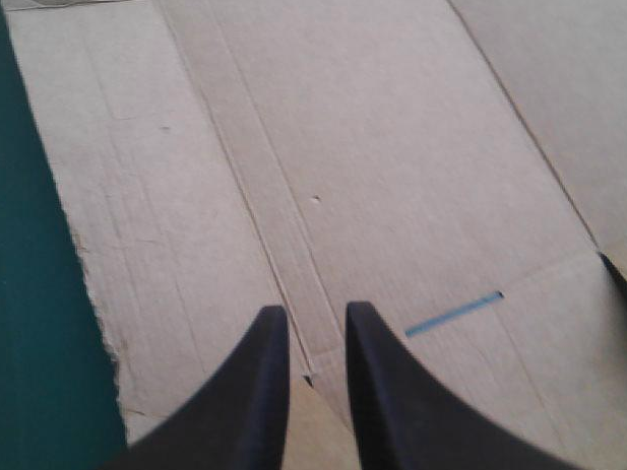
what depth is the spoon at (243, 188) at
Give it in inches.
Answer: Not in this picture.
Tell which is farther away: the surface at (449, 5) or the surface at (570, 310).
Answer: The surface at (449, 5).
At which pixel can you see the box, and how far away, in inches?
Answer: (346, 142), 12.3 in
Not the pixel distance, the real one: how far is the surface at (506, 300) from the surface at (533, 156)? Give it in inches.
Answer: Roughly 3.5 in.
